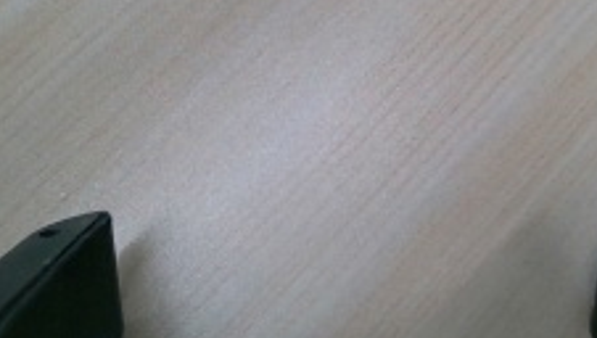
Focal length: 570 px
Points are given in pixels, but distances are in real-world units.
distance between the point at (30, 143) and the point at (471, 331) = 8.8cm.
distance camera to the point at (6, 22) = 11.7cm.
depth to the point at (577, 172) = 10.7cm.
